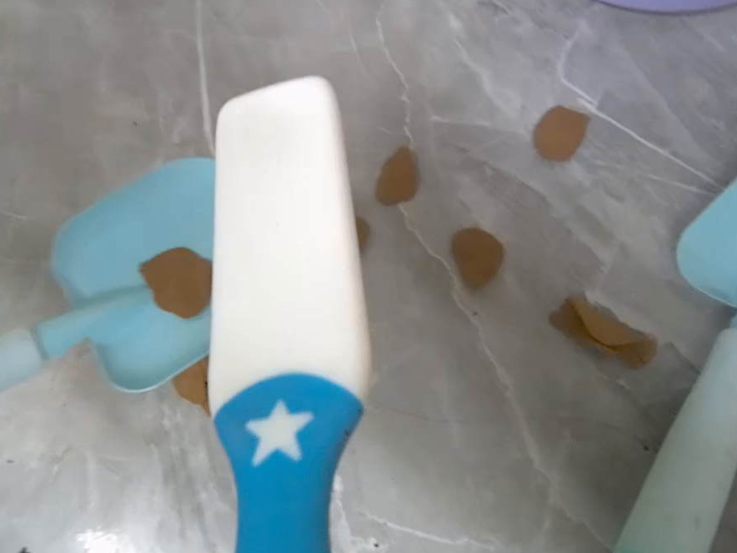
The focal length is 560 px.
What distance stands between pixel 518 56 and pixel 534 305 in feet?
0.426

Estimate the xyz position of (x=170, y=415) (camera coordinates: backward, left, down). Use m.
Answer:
(-0.269, 0.101, 0.065)

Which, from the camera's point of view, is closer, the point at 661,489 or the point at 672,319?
the point at 661,489

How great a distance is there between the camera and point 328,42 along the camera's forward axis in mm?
334

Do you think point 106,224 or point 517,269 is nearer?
point 106,224

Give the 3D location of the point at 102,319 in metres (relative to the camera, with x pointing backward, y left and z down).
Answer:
(-0.187, 0.096, 0.014)

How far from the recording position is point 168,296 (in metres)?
0.198

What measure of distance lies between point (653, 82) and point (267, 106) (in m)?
0.237

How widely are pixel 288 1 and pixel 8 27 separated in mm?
201

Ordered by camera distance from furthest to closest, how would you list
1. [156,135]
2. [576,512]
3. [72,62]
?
[72,62] → [156,135] → [576,512]

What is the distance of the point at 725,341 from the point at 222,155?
21.9 cm

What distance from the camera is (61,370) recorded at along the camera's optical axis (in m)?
0.279

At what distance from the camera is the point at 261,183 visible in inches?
5.31

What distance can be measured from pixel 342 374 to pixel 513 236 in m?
0.197

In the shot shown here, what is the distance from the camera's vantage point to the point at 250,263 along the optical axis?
12.3 cm

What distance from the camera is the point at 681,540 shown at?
0.218m

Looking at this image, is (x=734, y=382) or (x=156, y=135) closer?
(x=734, y=382)

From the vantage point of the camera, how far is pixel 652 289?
0.279m

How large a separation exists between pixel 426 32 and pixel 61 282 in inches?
9.39

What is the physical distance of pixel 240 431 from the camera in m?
0.101

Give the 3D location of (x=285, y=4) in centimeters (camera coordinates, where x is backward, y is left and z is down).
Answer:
(-34.6, 5.4, -15.6)

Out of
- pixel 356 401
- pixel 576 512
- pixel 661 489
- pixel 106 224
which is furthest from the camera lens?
pixel 576 512

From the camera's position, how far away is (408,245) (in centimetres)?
29.0
